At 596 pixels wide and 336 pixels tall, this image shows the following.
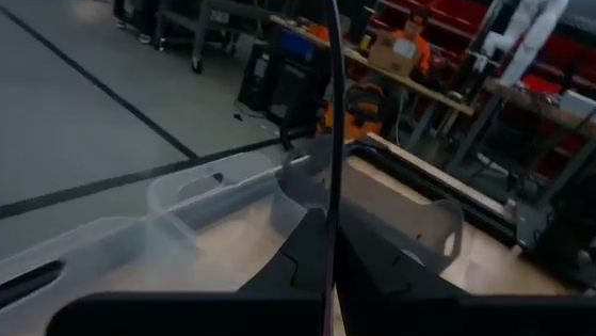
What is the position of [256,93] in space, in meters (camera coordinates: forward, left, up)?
(3.017, 0.363, 0.650)

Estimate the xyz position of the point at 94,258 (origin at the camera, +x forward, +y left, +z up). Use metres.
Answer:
(0.241, 0.143, -0.064)

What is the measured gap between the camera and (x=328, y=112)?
2692mm

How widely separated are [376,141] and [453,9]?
143.24 inches

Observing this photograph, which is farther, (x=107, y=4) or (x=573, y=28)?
(x=107, y=4)

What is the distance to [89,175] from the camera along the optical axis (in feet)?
5.33

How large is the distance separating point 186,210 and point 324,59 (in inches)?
115.46

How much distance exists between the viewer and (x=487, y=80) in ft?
6.99

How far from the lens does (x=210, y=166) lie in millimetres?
301

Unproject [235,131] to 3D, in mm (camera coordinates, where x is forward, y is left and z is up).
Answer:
(2591, 471, 271)

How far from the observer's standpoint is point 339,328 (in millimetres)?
293

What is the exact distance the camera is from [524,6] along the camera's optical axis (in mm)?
1995

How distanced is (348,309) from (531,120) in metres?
3.57

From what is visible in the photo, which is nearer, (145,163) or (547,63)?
(145,163)

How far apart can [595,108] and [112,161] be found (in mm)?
2629

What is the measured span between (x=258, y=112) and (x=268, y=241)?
2.80m

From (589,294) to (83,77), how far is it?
292.0 centimetres

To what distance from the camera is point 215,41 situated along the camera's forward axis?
3952mm

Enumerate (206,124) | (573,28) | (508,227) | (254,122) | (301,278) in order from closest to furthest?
(301,278), (508,227), (206,124), (254,122), (573,28)

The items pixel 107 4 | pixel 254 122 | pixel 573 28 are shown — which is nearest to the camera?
pixel 254 122

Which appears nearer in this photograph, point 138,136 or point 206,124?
point 138,136

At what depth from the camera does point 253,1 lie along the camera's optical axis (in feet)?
12.14

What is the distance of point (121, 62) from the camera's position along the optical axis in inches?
116.51
